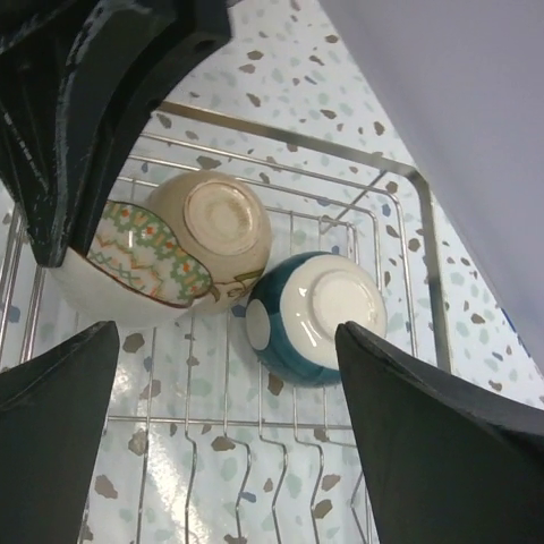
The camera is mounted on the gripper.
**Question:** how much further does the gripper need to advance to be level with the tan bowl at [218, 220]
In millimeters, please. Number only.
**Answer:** 157

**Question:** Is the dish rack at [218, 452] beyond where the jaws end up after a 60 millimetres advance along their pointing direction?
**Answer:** No.

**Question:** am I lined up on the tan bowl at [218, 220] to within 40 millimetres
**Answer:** No.

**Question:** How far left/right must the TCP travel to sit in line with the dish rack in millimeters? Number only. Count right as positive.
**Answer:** -7

